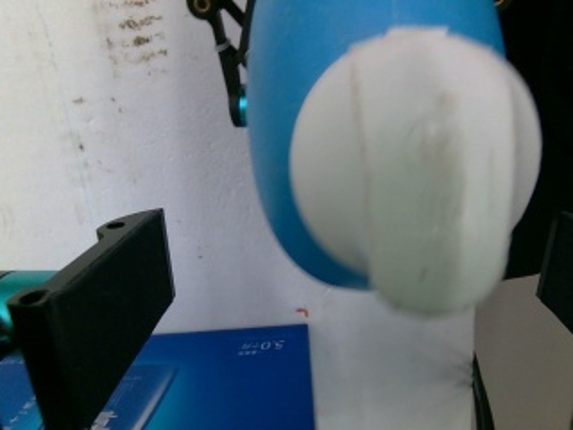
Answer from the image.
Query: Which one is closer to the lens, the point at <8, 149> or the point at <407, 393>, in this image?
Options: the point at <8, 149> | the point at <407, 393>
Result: the point at <8, 149>
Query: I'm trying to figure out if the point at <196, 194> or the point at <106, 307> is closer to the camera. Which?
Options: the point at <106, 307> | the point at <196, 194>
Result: the point at <106, 307>
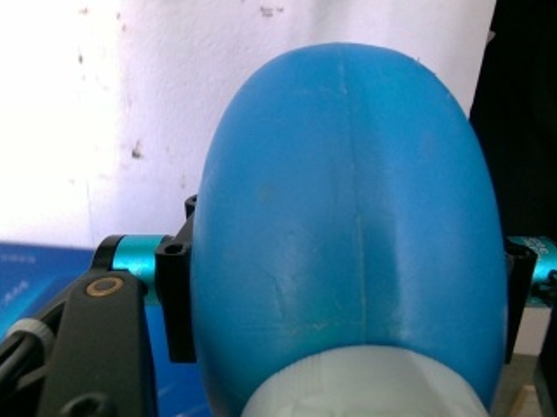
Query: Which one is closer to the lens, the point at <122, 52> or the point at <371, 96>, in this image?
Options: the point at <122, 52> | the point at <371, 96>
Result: the point at <371, 96>
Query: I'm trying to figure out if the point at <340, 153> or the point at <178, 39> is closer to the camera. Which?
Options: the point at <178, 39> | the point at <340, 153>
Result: the point at <340, 153>
